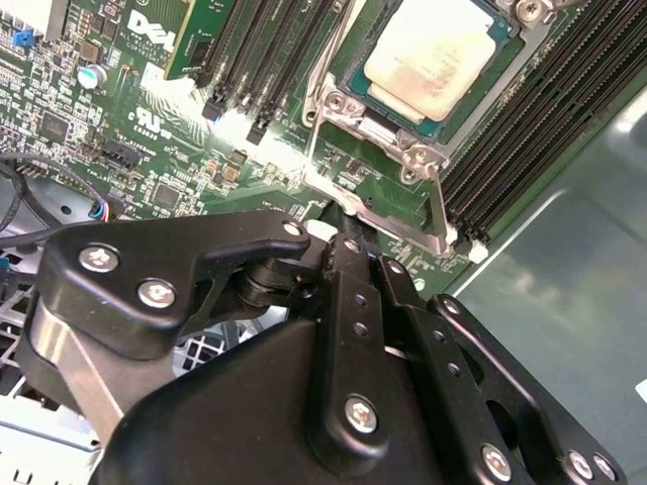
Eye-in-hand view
distance from camera to the cpu (cm)? If something is missing from the image, reply "not visible".

Roughly 16.2 centimeters.

Give a pixel on the motherboard, and its distance along the optical axis in cm. If something is missing from the image, reply "not visible".

(152, 152), 19.3 centimeters

ok so the point at (252, 267) and the point at (244, 391), which one is further away from the camera in this shot

The point at (252, 267).

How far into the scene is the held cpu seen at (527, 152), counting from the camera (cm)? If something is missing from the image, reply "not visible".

not visible

